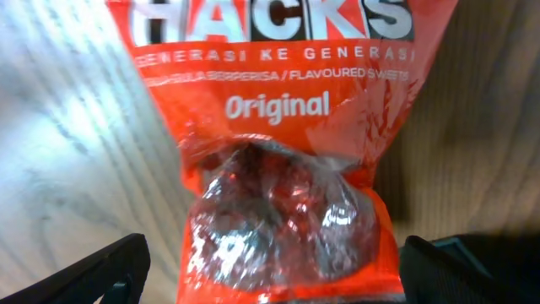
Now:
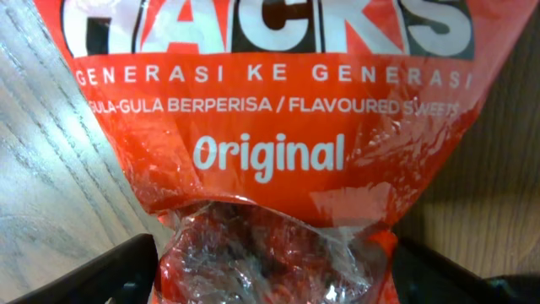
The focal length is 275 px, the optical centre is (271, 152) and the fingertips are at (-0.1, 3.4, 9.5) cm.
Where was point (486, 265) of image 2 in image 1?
[443, 226]
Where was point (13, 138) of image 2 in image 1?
[58, 109]
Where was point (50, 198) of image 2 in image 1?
[82, 164]
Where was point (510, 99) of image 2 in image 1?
[451, 77]
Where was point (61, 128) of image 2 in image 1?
[100, 102]
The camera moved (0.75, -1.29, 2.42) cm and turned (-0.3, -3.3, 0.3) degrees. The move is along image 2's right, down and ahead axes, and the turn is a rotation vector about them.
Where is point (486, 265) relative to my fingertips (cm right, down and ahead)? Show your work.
In image 1: (443, 226)
Lens distortion: small
With the camera's turn undone = (443, 226) rotated by (0.3, 3.3, -0.3) degrees = (466, 226)
Parallax in y = 226 - 265 = -39 px
Pixels from centre = 226 - 152 = 74 px
Depth = (focal length * move down - pixels from centre * move ahead) / parallax = (275 * (-1.29) - 74 * 2.42) / (-39) = (-354.75 - 179.08) / (-39) = -533.83 / (-39) = 13.7 cm
Right of the camera ~ 10.9 cm
Down from the camera ~ 5.7 cm
Offset = (right, down, depth) - fingertips = (10.9, 5.7, 13.7) - (-0.1, 3.4, 9.5) = (11.0, 2.3, 4.2) cm
Would the fingertips close on that exact spot? no
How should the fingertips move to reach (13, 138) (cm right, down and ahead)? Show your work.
In image 1: (58, 109)
Lens distortion: small
With the camera's turn undone = (58, 109) rotated by (0.3, 3.3, -0.3) degrees = (82, 110)
Parallax in x = 82 - 13 = 69 px
Pixels from centre = 82 - 271 = -189 px
Depth = (focal length * move right - pixels from centre * move ahead) / parallax = (275 * 0.75 - (-189) * 2.42) / 69 = (206.25 - (-457.38)) / 69 = 663.63 / 69 = 9.6 cm
Right of the camera = (x - centre x) * depth / focal length = (13 - 271) * 9.6 / 275 = -9.0 cm
Down from the camera = (y - centre y) * depth / focal length = (138 - 152) * 9.6 / 275 = -0.5 cm
Offset = (right, down, depth) - fingertips = (-9.0, -0.5, 9.6) - (-0.1, 3.4, 9.5) = (-8.9, -3.9, 0.1) cm
Would the fingertips close on that exact spot? no
